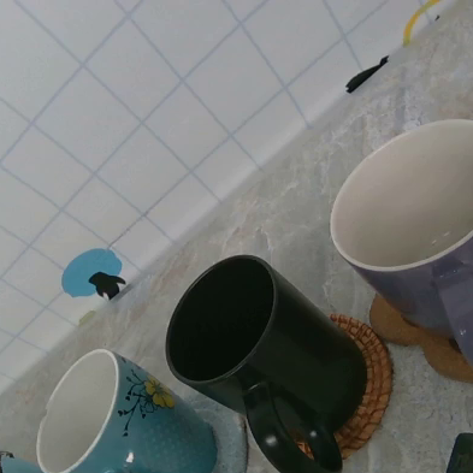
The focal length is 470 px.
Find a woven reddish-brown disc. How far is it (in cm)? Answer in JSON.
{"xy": [354, 433], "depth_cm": 27.6}
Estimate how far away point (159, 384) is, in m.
0.311
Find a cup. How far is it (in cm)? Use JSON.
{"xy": [116, 432], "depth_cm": 26.7}
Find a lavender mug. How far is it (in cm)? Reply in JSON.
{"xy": [437, 223], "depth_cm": 27.9}
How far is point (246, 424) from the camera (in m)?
0.340
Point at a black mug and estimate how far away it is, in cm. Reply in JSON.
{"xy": [284, 385], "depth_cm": 24.3}
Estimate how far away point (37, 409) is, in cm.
57.6
